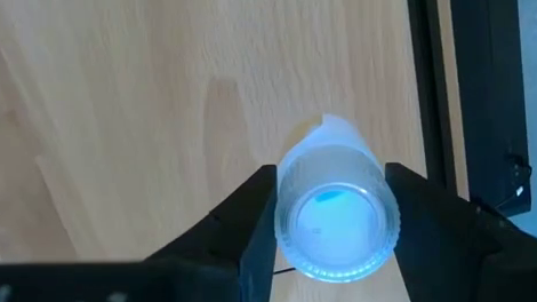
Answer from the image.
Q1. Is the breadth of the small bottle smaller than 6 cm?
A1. yes

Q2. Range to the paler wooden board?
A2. Around 17.6 cm.

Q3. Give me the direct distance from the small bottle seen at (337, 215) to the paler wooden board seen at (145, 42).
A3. About 13.3 cm.

